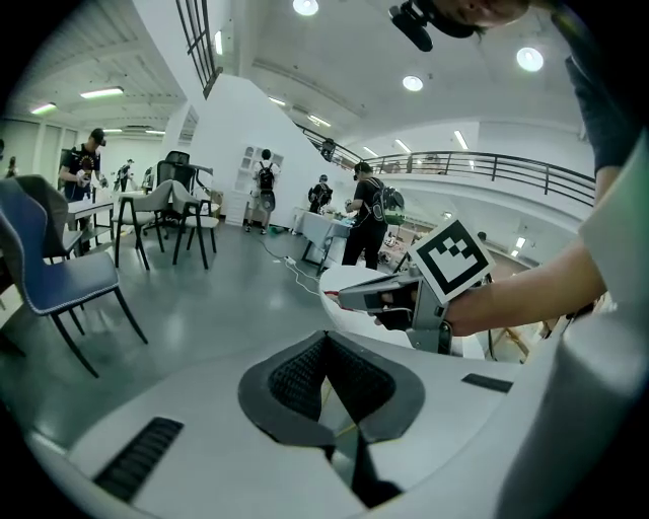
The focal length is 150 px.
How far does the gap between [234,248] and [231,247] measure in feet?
0.183

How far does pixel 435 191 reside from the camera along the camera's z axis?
12.051ft

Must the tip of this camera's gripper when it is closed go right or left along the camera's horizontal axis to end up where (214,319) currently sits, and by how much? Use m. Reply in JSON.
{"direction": "left", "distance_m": 0.757}

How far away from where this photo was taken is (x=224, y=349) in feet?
2.391

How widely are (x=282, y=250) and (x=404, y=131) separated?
290.36 inches

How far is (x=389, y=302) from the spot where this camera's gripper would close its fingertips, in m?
0.102

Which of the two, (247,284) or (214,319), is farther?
(247,284)

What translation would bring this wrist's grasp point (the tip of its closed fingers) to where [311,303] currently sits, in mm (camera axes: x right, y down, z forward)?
(-122, 422, 1376)

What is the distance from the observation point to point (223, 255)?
69.84 inches

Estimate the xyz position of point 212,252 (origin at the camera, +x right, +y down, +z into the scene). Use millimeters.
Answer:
(-1434, -37, 1747)

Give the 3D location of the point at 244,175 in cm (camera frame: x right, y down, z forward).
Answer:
(-194.7, -199.3, 334.3)

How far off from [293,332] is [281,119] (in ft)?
15.567

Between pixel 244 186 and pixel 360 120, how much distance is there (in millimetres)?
6842

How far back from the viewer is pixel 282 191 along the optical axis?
3.974 meters

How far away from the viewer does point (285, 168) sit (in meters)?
3.769

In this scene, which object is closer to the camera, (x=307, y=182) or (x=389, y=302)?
(x=389, y=302)

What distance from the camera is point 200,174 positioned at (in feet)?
6.883

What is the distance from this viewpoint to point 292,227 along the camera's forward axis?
4528mm

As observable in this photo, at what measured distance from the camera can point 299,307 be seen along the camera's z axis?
1.362 meters

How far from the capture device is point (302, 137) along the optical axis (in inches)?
144.16

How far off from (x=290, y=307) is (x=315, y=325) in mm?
285

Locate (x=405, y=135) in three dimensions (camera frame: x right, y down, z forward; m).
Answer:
(3.758, -5.550, 5.511)

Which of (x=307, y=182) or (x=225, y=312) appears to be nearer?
(x=225, y=312)

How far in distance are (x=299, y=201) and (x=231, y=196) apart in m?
1.912

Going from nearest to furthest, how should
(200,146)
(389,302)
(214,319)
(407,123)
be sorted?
(389,302) → (214,319) → (200,146) → (407,123)

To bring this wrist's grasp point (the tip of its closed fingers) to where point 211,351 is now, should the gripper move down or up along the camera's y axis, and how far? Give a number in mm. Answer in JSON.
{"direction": "down", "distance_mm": 490}

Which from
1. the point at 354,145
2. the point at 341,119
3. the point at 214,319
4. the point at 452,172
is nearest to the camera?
the point at 214,319
